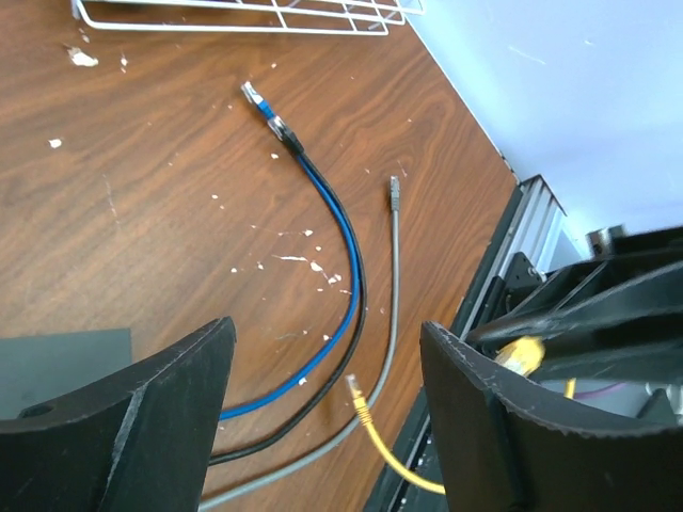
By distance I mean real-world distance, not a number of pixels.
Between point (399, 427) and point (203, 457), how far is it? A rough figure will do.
34 centimetres
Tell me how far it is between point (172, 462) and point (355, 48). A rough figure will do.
55 centimetres
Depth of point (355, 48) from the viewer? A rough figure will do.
54 centimetres
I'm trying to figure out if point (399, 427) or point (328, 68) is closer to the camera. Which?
point (399, 427)
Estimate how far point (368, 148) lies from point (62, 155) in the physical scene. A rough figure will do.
31 centimetres
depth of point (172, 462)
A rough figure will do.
10 centimetres
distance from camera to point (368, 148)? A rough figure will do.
50 centimetres
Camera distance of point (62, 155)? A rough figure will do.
30 centimetres
